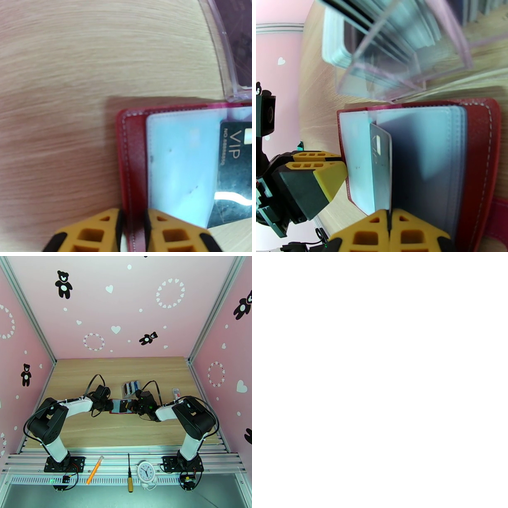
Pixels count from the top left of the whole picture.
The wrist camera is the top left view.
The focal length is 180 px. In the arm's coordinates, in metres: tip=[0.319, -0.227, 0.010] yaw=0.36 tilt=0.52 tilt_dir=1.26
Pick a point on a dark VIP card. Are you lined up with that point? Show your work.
Dark VIP card: at (240, 165)
Going straight down, the gripper lands at: (134, 214)
Gap right in the picture ≈ 0.077 m
Gap up in the picture ≈ 0.021 m
Picture right, in the arm's axes = (cos(yaw), sin(yaw)) = (cos(0.36), sin(0.36)) = (0.936, 0.352)
Picture up, in the arm's axes = (-sin(yaw), cos(yaw)) = (-0.352, 0.936)
Move = gap right × picture right + gap up × picture up = 0.077 × (0.936, 0.352) + 0.021 × (-0.352, 0.936) = (0.065, 0.047) m
Goal = tip + move = (0.319, -0.227) + (0.065, 0.047) = (0.384, -0.180) m
Length of the move = √(0.065² + 0.047²) = 0.080 m
Lined up (within 0.02 m)? 0.080 ≥ 0.02, so no
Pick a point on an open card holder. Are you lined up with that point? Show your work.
Open card holder: at (131, 141)
Going straight down, the gripper lands at: (134, 214)
Gap right in the picture ≈ -0.003 m
Gap up in the picture ≈ 0.043 m
Picture right, in the arm's axes = (cos(yaw), sin(yaw)) = (cos(0.36), sin(0.36)) = (0.936, 0.352)
Picture up, in the arm's axes = (-sin(yaw), cos(yaw)) = (-0.352, 0.936)
Move = gap right × picture right + gap up × picture up = -0.003 × (0.936, 0.352) + 0.043 × (-0.352, 0.936) = (-0.018, 0.039) m
Goal = tip + move = (0.319, -0.227) + (-0.018, 0.039) = (0.301, -0.188) m
Length of the move = √((-0.018)² + 0.039²) = 0.043 m
Lined up (within 0.02 m)? 0.043 ≥ 0.02, so no
